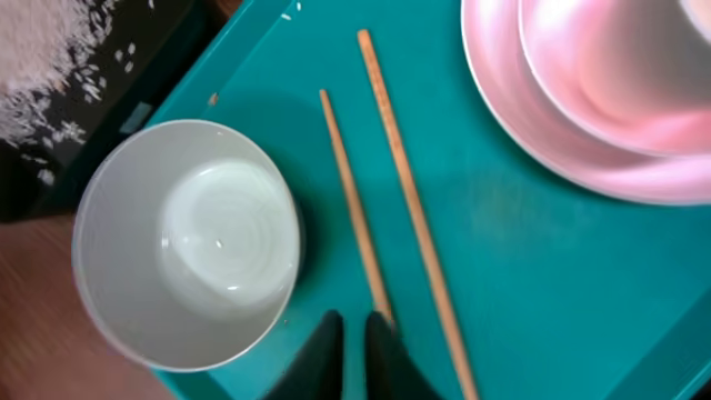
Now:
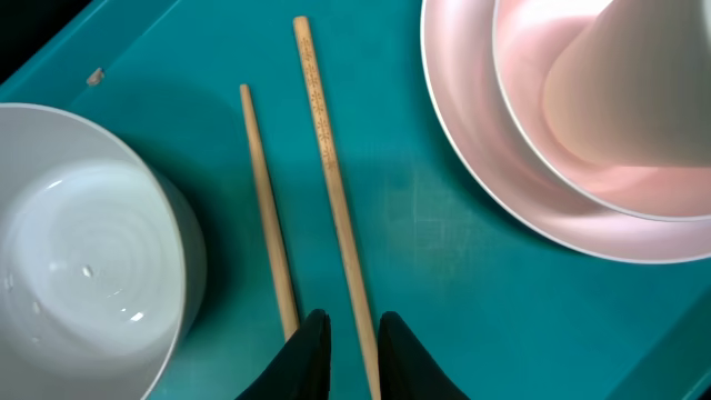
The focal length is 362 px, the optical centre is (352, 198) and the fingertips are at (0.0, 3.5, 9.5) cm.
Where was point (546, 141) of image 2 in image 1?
[586, 109]
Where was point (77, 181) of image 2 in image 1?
[210, 175]
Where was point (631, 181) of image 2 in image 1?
[672, 132]
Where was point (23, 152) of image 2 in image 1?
[178, 154]
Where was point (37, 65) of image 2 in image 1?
[179, 93]
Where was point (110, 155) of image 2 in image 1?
[238, 153]
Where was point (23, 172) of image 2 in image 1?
[176, 169]
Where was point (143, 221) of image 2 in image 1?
[258, 204]
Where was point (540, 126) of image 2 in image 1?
[578, 95]
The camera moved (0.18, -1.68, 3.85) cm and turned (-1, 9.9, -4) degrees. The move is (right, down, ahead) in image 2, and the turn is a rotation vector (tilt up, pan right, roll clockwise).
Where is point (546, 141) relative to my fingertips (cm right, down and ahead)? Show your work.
Match in image 1: (586, 109)
Lens distortion: small
Corrected for the turn = (586, 109) rotated by (1, -9.9, 4) degrees = (511, 124)
Parallax in x = 511 - 546 = -35 px
Pixels from centre = 511 - 352 = 159 px
Depth = (focal length * move right - pixels from centre * move ahead) / parallax = (362 * 0.18 - 159 * 3.85) / (-35) = (65.16 - 612.15) / (-35) = -546.99 / (-35) = 15.6 cm
Right of the camera = (x - centre x) * depth / focal length = (546 - 352) * 15.6 / 362 = 8.4 cm
Down from the camera = (y - centre y) * depth / focal length = (141 - 198) * 15.6 / 362 = -2.5 cm
From the fingertips = (right, down, depth) - fingertips = (8.4, -2.5, 15.6) - (0.0, 3.5, 9.5) = (8.4, -6.0, 6.1) cm
Between the fingers? no
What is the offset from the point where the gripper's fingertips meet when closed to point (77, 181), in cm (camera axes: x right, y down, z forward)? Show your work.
Match in image 1: (210, 175)
Lens distortion: small
Corrected for the turn = (210, 175) rotated by (1, -9.9, 4) degrees = (134, 153)
Parallax in x = 134 - 77 = 57 px
Pixels from centre = 134 - 352 = -218 px
Depth = (focal length * move right - pixels from centre * move ahead) / parallax = (362 * 0.18 - (-218) * 3.85) / 57 = (65.16 - (-839.3)) / 57 = 904.46 / 57 = 15.9 cm
Right of the camera ~ -12.3 cm
Down from the camera ~ -0.7 cm
From the fingertips = (right, down, depth) - fingertips = (-12.3, -0.7, 15.9) - (0.0, 3.5, 9.5) = (-12.3, -4.2, 6.4) cm
Between the fingers? no
